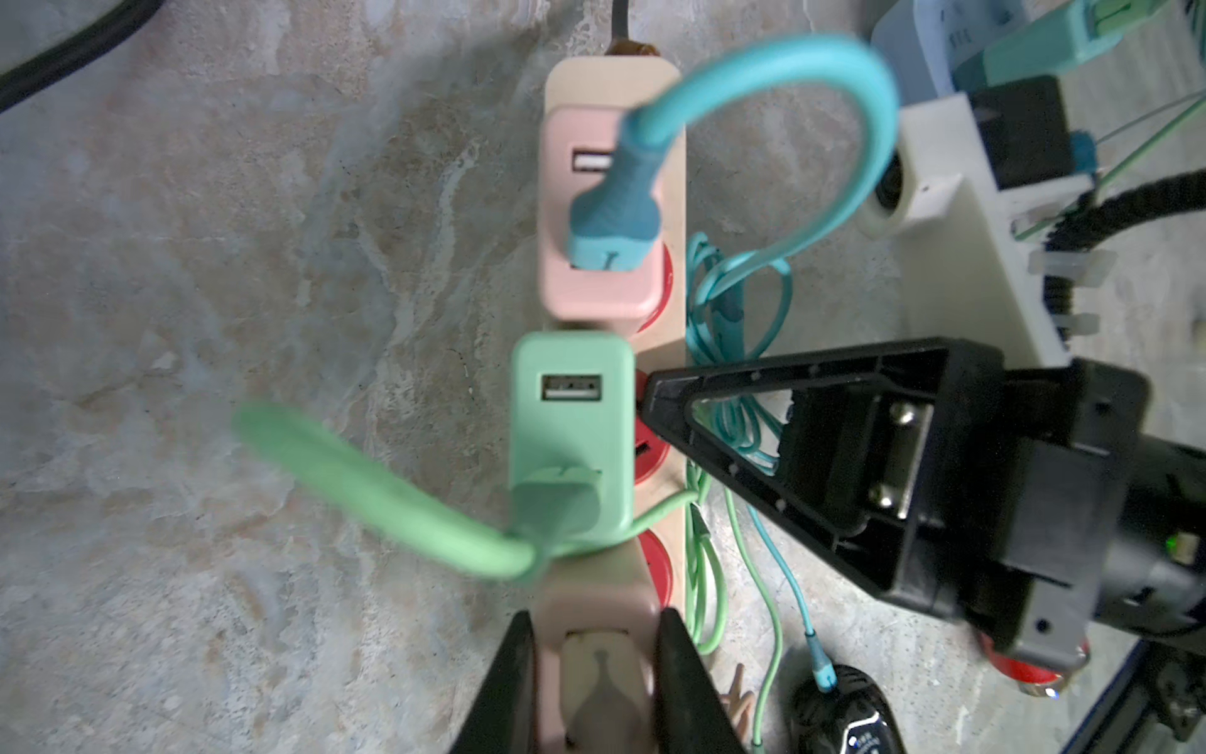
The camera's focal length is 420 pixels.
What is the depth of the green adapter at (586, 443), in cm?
8.8
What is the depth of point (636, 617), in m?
0.077
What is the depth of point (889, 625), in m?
0.253
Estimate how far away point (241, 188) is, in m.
0.168
